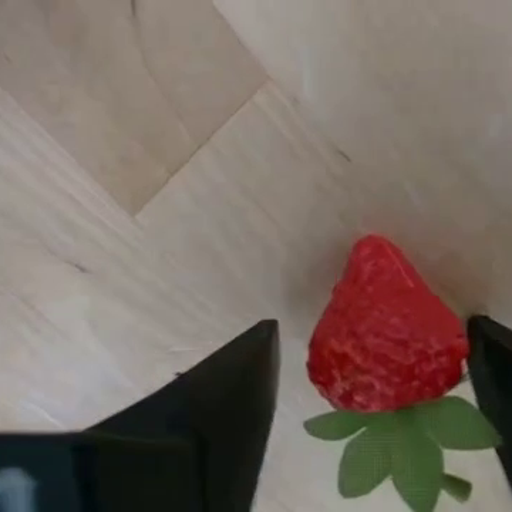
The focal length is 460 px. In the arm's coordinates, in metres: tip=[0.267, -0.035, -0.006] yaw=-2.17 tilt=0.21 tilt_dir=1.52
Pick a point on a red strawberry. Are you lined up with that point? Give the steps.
Red strawberry: pixel (387, 343)
Going straight down, the gripper lands at: (371, 337)
Gap right in the picture ≈ 0.004 m
Gap up in the picture ≈ 0.011 m
Picture right, in the arm's axes = (cos(yaw), sin(yaw)) = (cos(-2.17), sin(-2.17)) = (-0.564, -0.826)
Picture up, in the arm's axes = (-sin(yaw), cos(yaw)) = (0.826, -0.564)
Move = gap right × picture right + gap up × picture up = 0.004 × (-0.564, -0.826) + 0.011 × (0.826, -0.564) = (0.007, -0.010) m
Goal = tip + move = (0.267, -0.035) + (0.007, -0.010) = (0.274, -0.045) m
Distance to move = √(0.007² + (-0.010)²) = 0.012 m
Lined up (within 0.02 m)? 0.012 < 0.02, so yes
